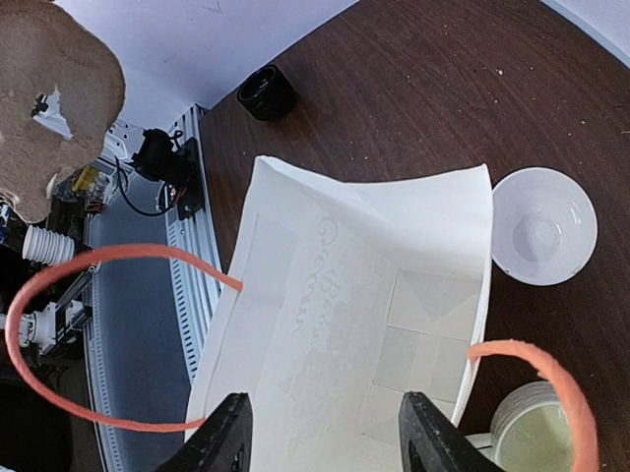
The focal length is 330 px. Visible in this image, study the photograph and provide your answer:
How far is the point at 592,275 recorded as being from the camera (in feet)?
0.896

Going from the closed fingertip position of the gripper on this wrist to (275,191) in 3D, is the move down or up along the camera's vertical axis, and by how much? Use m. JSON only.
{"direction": "up", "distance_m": 0.077}

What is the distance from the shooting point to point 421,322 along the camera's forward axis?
35.7 centimetres

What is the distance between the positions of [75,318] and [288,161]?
762 millimetres

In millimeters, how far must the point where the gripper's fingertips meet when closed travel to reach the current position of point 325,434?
222

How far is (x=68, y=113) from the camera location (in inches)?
4.13

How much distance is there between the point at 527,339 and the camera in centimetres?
29.3

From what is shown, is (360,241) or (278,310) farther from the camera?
(360,241)

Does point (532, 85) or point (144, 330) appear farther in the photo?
point (144, 330)

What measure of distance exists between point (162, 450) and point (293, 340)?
510 mm

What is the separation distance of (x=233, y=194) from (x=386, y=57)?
0.352 metres

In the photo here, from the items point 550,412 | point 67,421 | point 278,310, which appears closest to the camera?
point 278,310

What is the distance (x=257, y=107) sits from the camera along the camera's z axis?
53.6 centimetres

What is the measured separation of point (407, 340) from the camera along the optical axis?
35.9 centimetres

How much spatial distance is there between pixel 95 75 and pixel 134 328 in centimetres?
63.5

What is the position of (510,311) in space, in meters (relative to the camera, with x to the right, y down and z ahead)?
(0.204, 0.083, 0.311)

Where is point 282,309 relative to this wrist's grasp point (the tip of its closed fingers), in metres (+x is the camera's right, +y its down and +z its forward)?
(-0.025, -0.009, 0.105)

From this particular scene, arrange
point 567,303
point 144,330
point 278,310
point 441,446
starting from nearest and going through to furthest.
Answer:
point 441,446, point 278,310, point 567,303, point 144,330

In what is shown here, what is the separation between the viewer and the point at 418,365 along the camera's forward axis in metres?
0.343

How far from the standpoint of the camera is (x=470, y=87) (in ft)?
1.338

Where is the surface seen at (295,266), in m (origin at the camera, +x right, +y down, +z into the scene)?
(-0.015, 0.020, 0.203)

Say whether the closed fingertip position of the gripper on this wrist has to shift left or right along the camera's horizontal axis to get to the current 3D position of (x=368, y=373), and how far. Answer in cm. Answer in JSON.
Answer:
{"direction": "right", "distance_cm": 5.2}

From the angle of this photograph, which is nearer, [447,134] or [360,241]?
[360,241]

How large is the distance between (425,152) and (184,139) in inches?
21.94

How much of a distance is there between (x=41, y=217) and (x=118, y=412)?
2.247 feet

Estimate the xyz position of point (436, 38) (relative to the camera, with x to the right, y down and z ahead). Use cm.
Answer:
(19.0, -31.8, 45.9)

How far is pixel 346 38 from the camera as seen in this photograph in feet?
1.832
